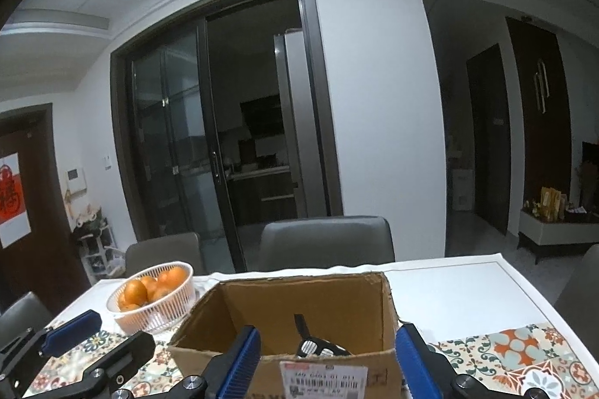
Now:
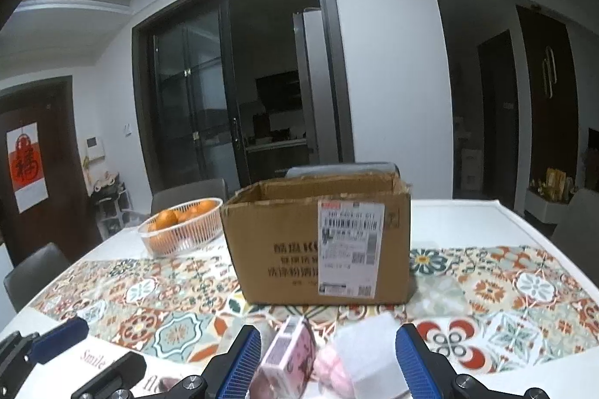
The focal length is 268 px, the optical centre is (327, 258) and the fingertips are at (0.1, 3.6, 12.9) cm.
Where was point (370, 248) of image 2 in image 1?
out of view
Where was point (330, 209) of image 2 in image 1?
[297, 370]
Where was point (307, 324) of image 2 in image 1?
out of view
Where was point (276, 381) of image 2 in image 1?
out of view
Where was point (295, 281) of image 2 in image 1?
out of view
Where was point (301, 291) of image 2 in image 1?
out of view
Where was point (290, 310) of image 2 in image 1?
out of view
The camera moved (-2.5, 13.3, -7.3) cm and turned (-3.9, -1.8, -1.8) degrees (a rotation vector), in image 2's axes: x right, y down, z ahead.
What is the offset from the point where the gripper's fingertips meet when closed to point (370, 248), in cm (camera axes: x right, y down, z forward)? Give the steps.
In image 1: out of view, so can't triangulate
Estimated depth ≈ 30.7 cm
Right of the camera = (x - centre x) * depth / focal length = (370 - 327) * 30.7 / 268 = 4.9 cm
Down from the camera = (y - centre y) * depth / focal length = (248 - 258) * 30.7 / 268 = -1.1 cm
Offset = (right, down, depth) - fingertips = (4.9, -1.1, 30.7) - (0.1, 3.6, 12.9) = (4.8, -4.7, 17.8) cm
If I closed now, would that point be between the fingertips? no
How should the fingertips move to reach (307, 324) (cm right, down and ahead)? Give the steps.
In image 1: out of view, so can't triangulate
Estimated depth ≈ 26.5 cm
Right of the camera ≈ -2.0 cm
Down from the camera ≈ 6.7 cm
Offset = (right, down, depth) - fingertips = (-2.0, 6.7, 26.5) - (0.1, 3.6, 12.9) = (-2.1, 3.1, 13.6) cm
If I closed now, would that point be between the fingertips? no
